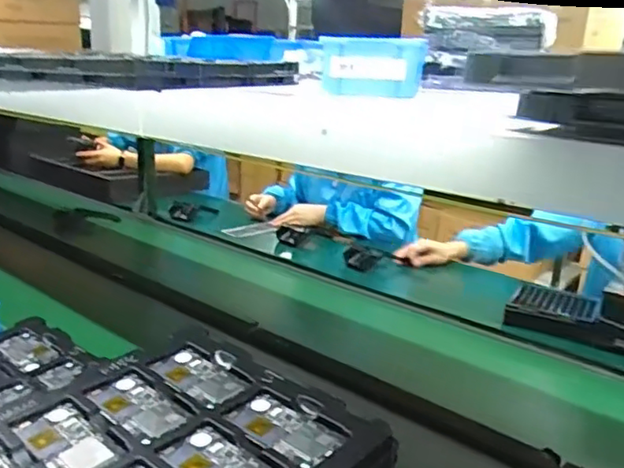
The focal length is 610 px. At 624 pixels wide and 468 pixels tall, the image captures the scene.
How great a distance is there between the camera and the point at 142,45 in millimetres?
1850

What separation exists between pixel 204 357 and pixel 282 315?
1109 mm

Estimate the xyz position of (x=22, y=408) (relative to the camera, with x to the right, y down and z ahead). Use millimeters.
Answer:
(-313, 189, 640)

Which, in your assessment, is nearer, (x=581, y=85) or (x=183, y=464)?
(x=581, y=85)

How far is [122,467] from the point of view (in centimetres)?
56.9

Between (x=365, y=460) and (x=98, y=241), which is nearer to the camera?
(x=365, y=460)

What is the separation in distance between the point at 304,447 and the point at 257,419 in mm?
67

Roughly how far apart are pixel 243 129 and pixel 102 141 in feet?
6.118

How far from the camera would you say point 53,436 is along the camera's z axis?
0.592 metres

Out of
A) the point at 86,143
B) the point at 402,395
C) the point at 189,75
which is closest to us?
the point at 189,75

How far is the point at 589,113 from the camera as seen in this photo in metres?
0.411

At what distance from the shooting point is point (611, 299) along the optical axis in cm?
115.4

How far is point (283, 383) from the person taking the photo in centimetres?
70.7

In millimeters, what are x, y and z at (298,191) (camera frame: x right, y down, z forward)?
(-49, -148, 2132)

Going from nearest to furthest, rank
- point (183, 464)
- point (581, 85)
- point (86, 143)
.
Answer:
1. point (581, 85)
2. point (183, 464)
3. point (86, 143)

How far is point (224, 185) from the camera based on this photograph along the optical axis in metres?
2.663

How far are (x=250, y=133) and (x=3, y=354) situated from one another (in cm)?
54.7

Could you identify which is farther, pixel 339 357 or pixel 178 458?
pixel 339 357

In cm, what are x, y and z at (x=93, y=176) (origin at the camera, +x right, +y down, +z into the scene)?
(-85.4, -22.3, 232.9)

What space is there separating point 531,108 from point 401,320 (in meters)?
1.296

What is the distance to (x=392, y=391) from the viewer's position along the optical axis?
111.2cm

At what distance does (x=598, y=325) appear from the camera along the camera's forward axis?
47.99 inches

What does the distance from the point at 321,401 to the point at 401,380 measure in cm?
103.3
